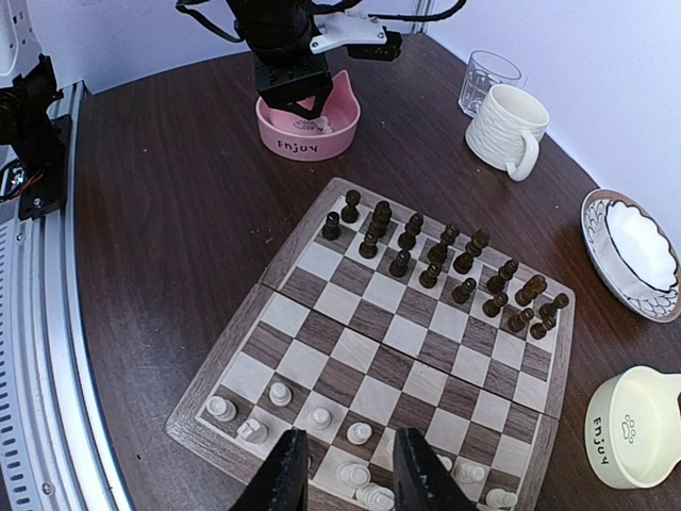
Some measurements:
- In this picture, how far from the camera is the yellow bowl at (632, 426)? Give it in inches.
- 10.5 inches.
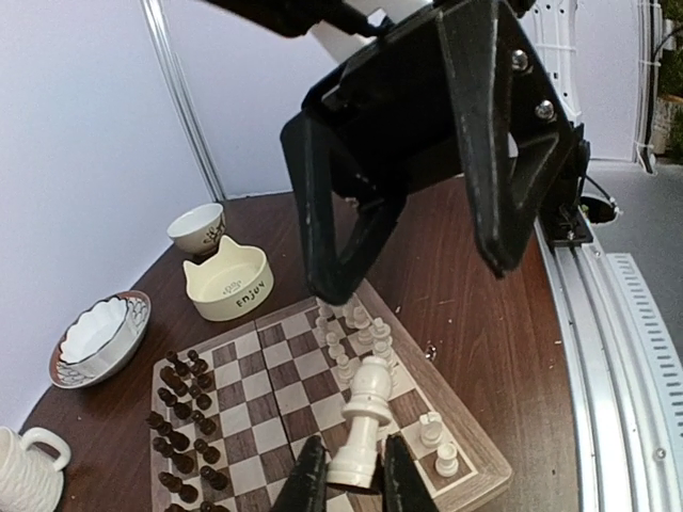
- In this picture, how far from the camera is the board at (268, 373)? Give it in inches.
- 13.5 inches.
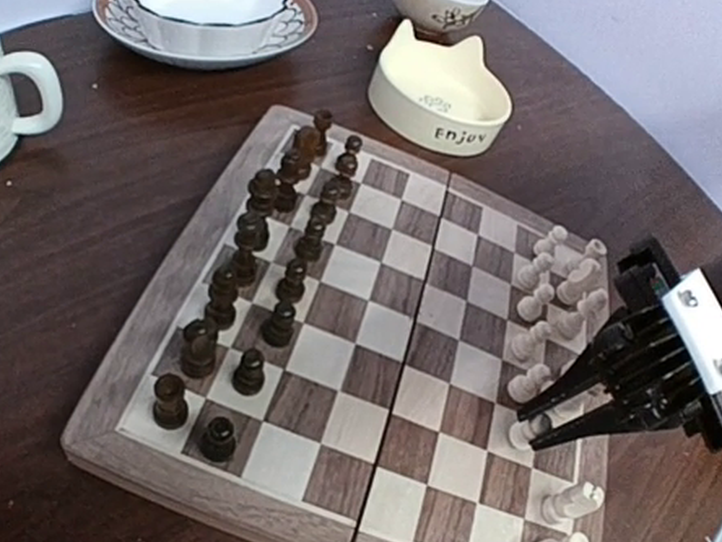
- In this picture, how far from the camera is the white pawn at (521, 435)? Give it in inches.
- 11.2 inches.
